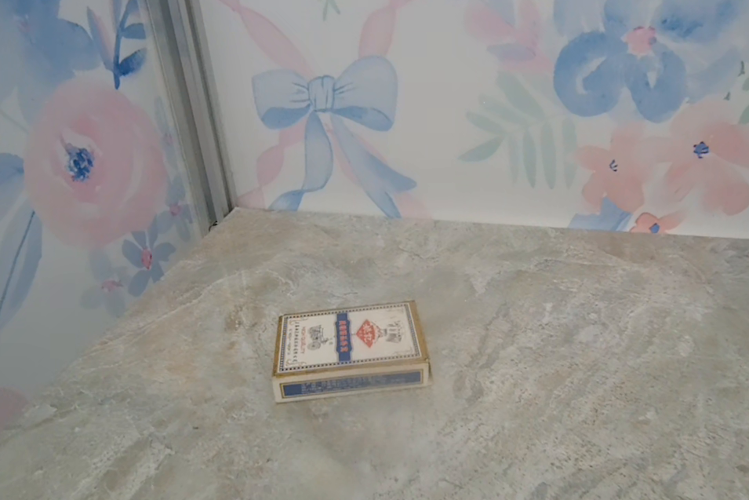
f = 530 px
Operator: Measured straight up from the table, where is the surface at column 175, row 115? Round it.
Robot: About 3 inches
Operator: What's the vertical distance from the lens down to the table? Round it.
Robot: About 8 inches
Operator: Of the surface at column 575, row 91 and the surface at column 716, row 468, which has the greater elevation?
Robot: The surface at column 575, row 91
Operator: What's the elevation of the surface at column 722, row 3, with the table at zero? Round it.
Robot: About 6 inches
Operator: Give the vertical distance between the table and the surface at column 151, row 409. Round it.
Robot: About 0 inches
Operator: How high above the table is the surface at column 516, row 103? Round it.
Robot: About 3 inches
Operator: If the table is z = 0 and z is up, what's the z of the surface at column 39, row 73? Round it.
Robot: About 6 inches
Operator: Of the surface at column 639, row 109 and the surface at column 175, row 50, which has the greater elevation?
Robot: The surface at column 175, row 50
